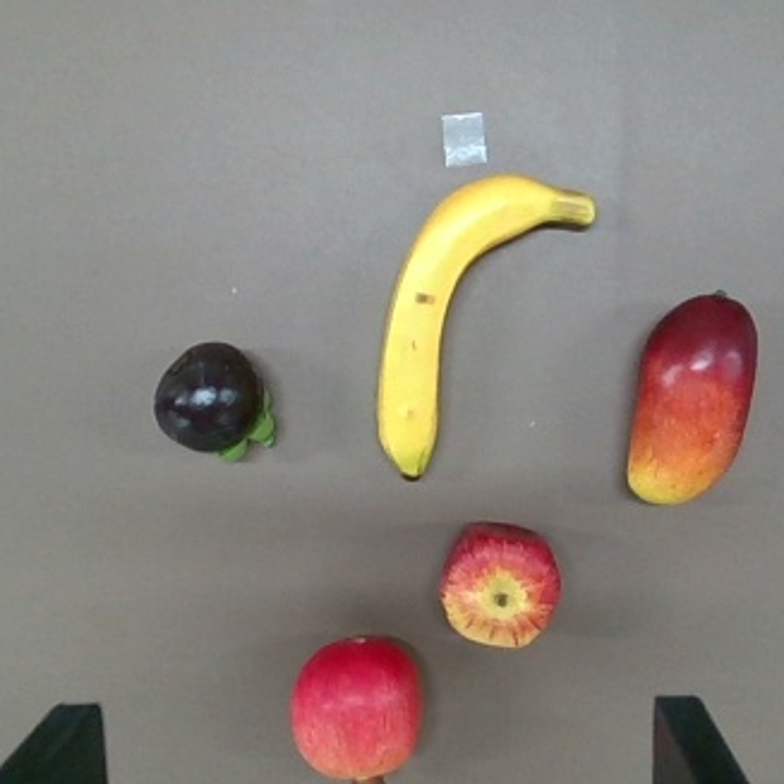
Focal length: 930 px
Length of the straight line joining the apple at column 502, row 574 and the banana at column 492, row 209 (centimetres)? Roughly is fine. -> approximately 20 cm
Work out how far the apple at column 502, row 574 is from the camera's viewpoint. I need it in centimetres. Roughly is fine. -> approximately 50 cm
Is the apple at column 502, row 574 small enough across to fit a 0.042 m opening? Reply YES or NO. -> NO
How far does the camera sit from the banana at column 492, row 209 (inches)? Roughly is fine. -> approximately 20 in
